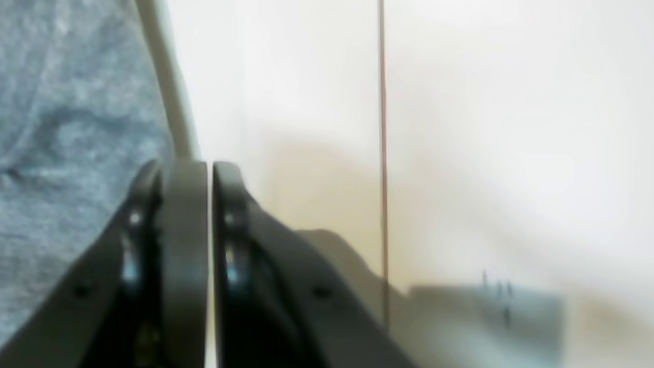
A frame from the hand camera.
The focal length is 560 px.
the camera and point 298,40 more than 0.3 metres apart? No.
